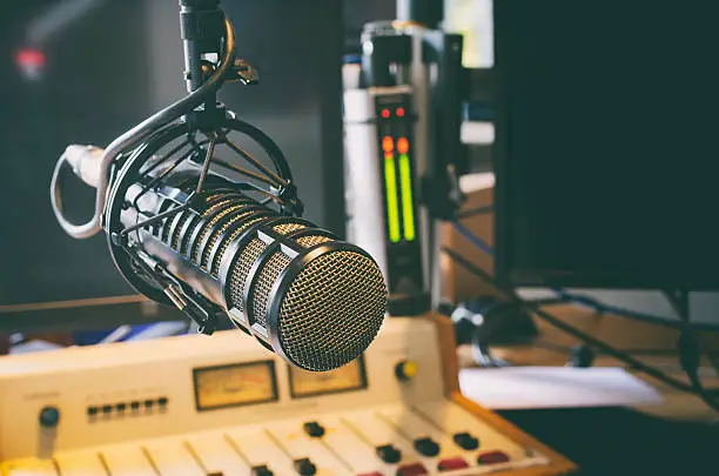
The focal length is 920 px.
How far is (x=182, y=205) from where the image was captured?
0.59m

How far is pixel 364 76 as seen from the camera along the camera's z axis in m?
1.38

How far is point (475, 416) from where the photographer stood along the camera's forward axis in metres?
1.21

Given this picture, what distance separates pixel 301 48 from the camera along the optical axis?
134cm

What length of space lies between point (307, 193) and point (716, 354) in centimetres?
78

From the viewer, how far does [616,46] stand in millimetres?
1312

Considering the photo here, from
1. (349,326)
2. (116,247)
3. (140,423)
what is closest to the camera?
(349,326)

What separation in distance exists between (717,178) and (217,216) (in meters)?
0.91

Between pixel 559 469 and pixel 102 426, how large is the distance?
550 mm

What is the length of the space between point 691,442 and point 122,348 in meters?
0.77

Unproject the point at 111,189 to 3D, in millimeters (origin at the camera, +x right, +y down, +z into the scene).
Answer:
(-166, -32, 615)

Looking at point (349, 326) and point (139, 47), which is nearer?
point (349, 326)

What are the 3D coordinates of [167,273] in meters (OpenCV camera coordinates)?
(-0.13, 0.02, 0.62)

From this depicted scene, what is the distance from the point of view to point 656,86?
51.3 inches

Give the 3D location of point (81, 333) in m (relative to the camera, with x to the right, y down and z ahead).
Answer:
(-0.47, 0.16, 1.55)

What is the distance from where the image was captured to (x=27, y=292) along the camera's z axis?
1242mm

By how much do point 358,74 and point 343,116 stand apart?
9cm

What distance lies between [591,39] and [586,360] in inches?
21.2

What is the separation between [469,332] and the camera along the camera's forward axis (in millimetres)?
1661

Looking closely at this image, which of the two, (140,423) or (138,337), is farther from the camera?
(138,337)

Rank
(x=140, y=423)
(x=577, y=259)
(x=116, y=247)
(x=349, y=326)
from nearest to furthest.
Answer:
1. (x=349, y=326)
2. (x=116, y=247)
3. (x=140, y=423)
4. (x=577, y=259)

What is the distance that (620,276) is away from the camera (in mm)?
1334
